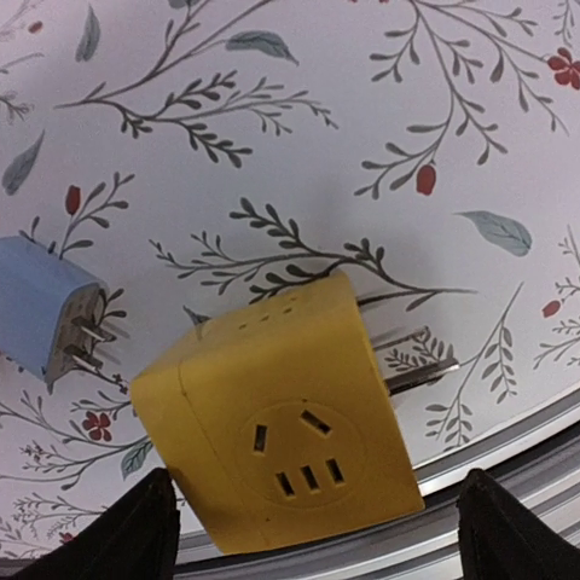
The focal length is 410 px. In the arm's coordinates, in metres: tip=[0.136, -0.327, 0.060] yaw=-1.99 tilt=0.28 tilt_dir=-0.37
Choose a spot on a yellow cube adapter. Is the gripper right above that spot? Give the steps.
Yellow cube adapter: at (265, 411)
Spot straight below the gripper: (317, 496)
Offset right in the image ≈ -0.011 m
Offset up in the image ≈ 0.025 m
Image right, in the arm's axes = (cos(yaw), sin(yaw)) = (cos(-1.99), sin(-1.99)) = (-0.407, -0.913)
Image up, in the arm's axes = (-sin(yaw), cos(yaw)) = (0.913, -0.407)
Move = offset right × image right + offset up × image up = -0.011 × (-0.407, -0.913) + 0.025 × (0.913, -0.407) = (0.027, 0.000) m
New position = tip + move = (0.136, -0.327) + (0.027, 0.000) = (0.163, -0.327) m
Length of the move = √(0.027² + 0.000²) = 0.027 m
Lined up (within 0.02 m)? 0.027 ≥ 0.02, so no
